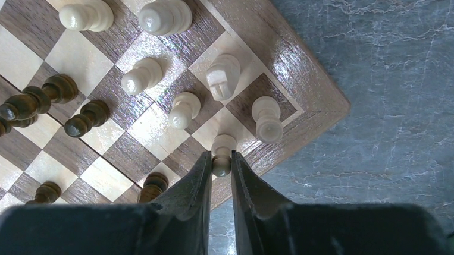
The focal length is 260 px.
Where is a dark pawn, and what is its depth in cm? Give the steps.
Position in the image: (93, 115)
Edges: (65, 130), (108, 106)
Apparent span = √((108 - 65)² + (130 - 106)²) = 49 px
Actual span ≈ 2.9 cm
Distance = focal length × actual span / apparent span = 260 × 2.9 / 49 = 15.4 cm
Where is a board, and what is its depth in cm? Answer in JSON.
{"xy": [99, 165], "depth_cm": 17.9}
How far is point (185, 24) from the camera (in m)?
0.12
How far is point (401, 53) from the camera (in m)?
0.16
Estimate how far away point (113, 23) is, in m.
0.14
